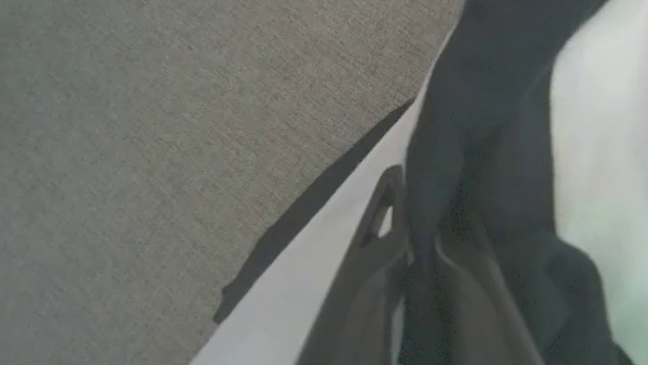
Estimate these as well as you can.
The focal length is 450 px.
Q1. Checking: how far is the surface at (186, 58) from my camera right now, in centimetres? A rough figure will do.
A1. 18cm

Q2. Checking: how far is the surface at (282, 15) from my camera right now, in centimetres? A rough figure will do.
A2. 16cm

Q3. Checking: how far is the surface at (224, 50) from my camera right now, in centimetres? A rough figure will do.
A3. 17cm

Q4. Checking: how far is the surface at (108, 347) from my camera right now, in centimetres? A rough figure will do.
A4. 18cm

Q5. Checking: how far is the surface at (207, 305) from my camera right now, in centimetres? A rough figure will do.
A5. 17cm

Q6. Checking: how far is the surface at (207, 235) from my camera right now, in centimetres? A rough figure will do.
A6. 17cm

